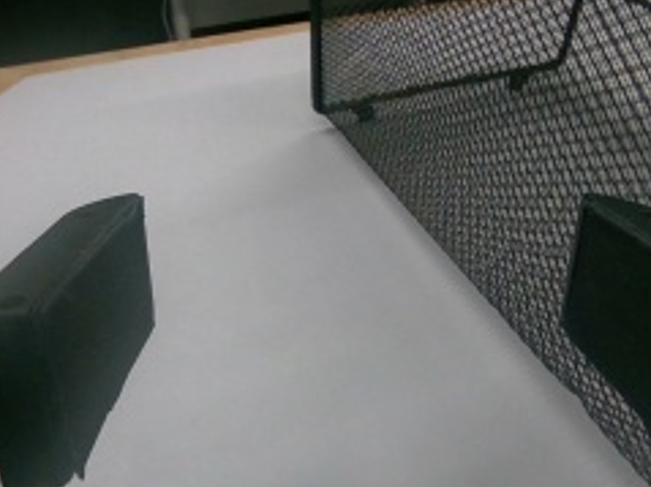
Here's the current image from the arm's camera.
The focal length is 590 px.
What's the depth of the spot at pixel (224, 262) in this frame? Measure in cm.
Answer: ~24.6 cm
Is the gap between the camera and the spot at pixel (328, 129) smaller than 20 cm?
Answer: no
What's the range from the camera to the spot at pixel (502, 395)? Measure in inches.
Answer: ~7.5 in
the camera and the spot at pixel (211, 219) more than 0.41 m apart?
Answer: no
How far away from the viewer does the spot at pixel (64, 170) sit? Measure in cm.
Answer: ~30.6 cm
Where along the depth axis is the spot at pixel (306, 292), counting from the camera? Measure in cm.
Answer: ~23.1 cm
